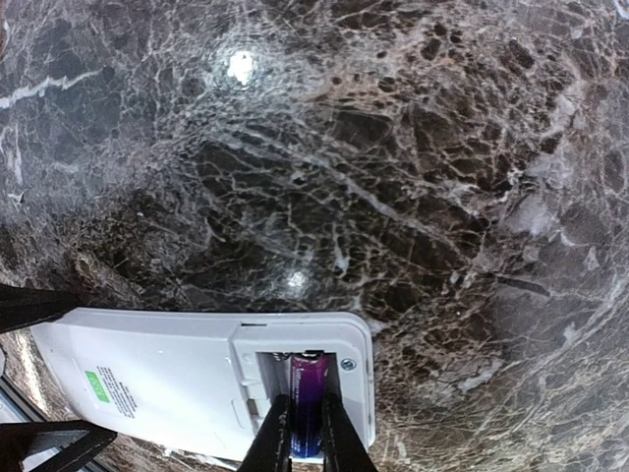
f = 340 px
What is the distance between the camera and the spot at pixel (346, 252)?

The depth is 0.086m.

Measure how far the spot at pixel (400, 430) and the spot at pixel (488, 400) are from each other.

0.031m or so.

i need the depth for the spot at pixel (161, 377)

It's 0.093m away.

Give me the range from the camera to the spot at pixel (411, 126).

The spot at pixel (411, 126) sits about 0.073m away.

